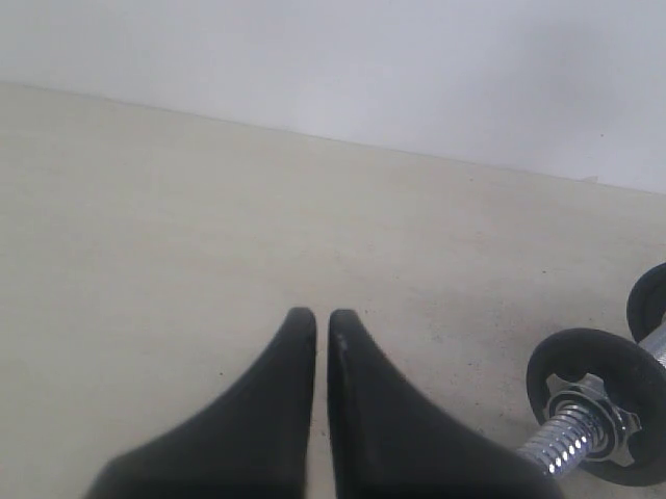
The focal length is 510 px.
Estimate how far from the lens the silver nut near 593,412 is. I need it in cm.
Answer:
29.0 centimetres.
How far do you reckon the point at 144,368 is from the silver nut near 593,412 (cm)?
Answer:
26.9 centimetres.
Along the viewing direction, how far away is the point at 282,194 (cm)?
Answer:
53.7 centimetres.
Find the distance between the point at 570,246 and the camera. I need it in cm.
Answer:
54.4 centimetres.
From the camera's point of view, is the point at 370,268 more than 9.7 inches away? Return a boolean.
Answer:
True
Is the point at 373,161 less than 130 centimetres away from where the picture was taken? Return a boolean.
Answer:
True
